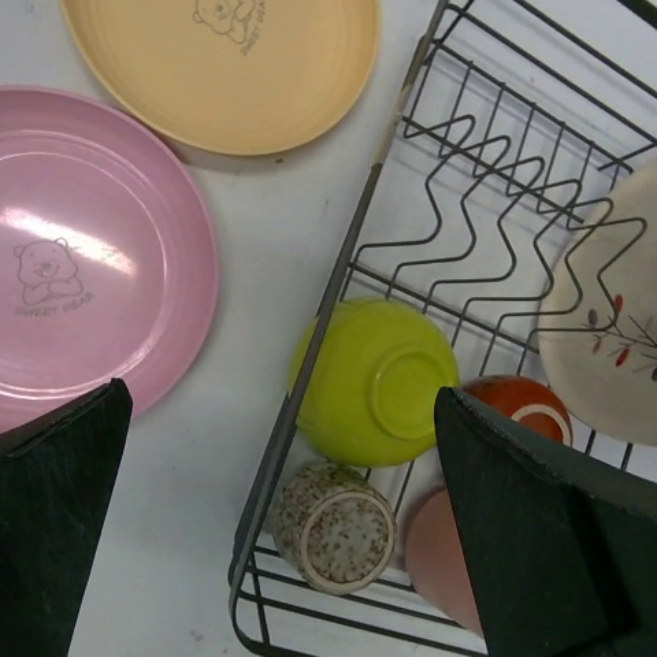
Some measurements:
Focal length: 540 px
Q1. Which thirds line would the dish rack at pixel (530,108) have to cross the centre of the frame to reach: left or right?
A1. left

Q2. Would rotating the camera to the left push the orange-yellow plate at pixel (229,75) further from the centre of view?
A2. no

